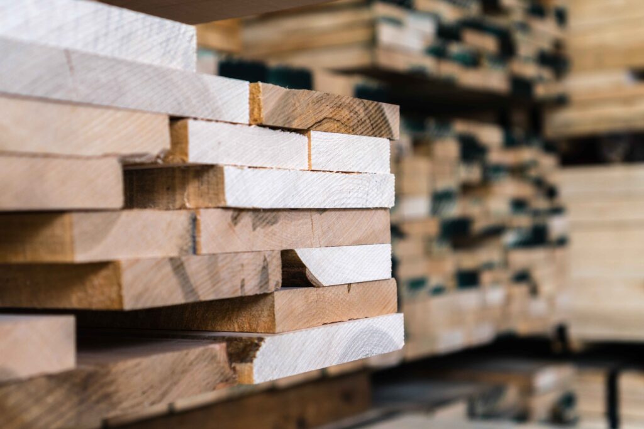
> How far into the scene is the stacked pallet at pixel x=477, y=235, counting from the camera?
Maybe 9.1 feet.
> From the camera's point of view, which is nearer: pixel x=549, y=245 or the wooden plank at pixel x=261, y=310?
I'd say the wooden plank at pixel x=261, y=310.
> is pixel x=102, y=14 nearer to camera compared to pixel x=506, y=299
(yes/no)
Yes.
> Give me the range from the camera to pixel x=567, y=228.
It's about 9.9 feet away.
> Distance between the wooden plank at pixel x=261, y=310 and the stacked pallet at pixel x=477, y=235 please
My estimate is 5.6 feet.
> distance pixel x=102, y=14 and pixel x=567, y=228
It comes to 7.0 feet.
